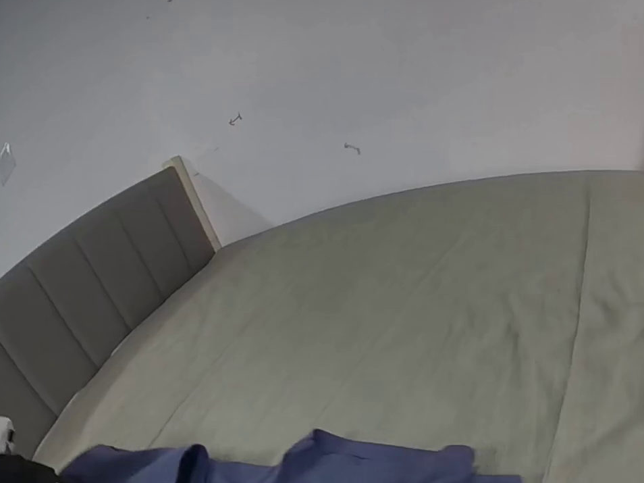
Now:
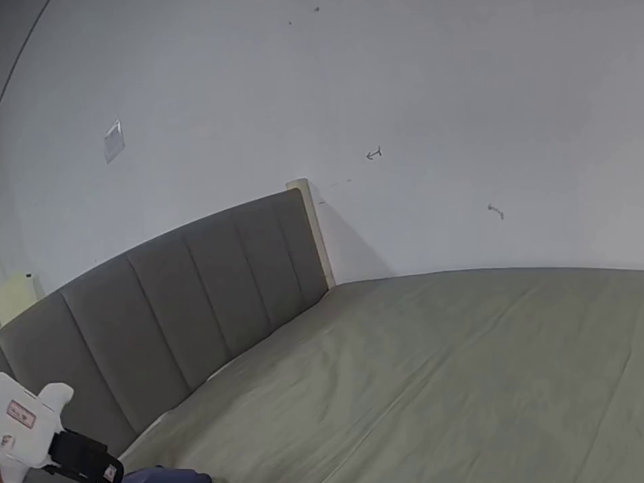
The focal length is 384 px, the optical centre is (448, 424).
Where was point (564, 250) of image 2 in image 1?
[421, 172]
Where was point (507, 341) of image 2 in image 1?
[347, 256]
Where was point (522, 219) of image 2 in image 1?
[377, 151]
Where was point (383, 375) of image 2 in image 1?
[240, 308]
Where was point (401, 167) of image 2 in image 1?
[261, 126]
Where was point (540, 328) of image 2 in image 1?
[380, 239]
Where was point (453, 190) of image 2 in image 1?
[311, 137]
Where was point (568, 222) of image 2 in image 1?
[421, 144]
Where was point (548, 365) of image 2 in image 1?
[376, 266]
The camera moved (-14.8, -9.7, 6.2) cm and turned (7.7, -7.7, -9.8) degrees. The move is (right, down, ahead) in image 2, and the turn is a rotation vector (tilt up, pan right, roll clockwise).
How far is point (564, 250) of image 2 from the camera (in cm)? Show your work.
Same point in image 1: (421, 172)
Lens distortion: too large to triangulate
Depth by eye ≈ 95.3 cm
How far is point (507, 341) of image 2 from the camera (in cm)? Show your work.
Same point in image 1: (347, 256)
Lens distortion: too large to triangulate
Depth by eye ≈ 64.6 cm
